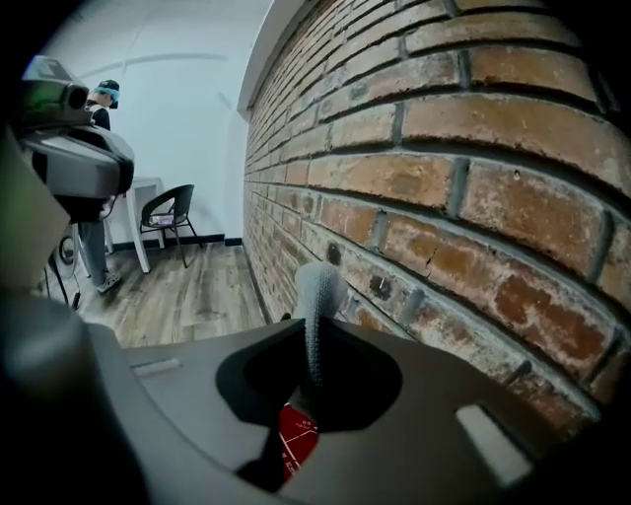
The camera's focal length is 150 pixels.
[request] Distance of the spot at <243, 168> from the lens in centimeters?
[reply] roughly 129.1 cm
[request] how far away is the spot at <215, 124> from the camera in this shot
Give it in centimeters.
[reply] roughly 102.6 cm
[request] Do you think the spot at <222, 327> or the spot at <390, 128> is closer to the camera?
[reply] the spot at <390, 128>
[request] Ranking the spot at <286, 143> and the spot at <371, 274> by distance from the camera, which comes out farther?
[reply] the spot at <286, 143>
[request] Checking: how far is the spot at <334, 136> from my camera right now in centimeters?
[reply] roughly 19.4 cm
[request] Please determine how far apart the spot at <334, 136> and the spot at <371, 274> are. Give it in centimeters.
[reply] roughly 20.4 cm
